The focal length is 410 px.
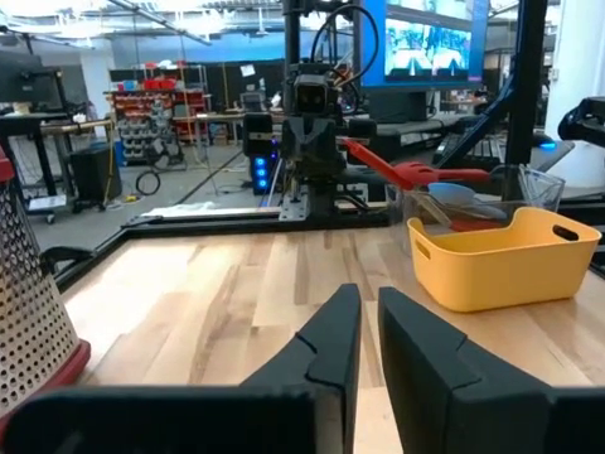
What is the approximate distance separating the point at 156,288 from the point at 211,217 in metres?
0.273

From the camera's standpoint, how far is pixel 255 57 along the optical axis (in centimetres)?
447.8

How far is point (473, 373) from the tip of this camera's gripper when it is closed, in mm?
50

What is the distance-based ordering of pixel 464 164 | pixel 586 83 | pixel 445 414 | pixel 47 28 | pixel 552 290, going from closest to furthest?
pixel 445 414 < pixel 552 290 < pixel 464 164 < pixel 586 83 < pixel 47 28

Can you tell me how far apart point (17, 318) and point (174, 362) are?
0.468 feet

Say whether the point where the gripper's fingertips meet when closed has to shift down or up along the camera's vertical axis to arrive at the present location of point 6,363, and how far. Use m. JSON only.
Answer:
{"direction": "down", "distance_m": 0.085}

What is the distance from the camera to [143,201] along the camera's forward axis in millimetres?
3610

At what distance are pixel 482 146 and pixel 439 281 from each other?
455 mm

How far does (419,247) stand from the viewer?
49.9cm

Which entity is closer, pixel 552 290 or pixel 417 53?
pixel 552 290

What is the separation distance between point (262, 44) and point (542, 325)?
4.580 metres

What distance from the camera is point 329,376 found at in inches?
2.37

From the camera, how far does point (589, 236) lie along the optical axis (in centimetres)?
45.9

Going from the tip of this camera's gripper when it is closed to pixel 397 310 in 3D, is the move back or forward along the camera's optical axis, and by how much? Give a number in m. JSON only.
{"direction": "back", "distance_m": 0.021}

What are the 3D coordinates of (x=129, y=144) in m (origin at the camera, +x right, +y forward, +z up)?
(-1.767, 4.302, 0.844)

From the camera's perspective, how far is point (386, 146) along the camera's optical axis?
3.242 feet

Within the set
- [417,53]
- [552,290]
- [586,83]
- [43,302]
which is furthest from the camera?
[586,83]

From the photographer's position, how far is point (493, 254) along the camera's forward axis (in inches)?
16.91

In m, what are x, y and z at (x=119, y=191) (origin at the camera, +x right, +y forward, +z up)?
(-1.635, 3.764, 0.320)

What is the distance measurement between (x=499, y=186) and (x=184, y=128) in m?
4.299

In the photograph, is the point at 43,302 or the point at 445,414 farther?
the point at 43,302

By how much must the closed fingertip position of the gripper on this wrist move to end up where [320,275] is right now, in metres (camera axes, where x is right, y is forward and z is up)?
(0.009, 0.473, -0.049)

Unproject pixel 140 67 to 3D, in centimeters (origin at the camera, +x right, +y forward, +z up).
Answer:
(-168.2, 437.3, 166.2)

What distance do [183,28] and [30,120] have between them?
73.25 inches

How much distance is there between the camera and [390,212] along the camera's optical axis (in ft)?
2.379

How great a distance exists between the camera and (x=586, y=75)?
122.76 inches
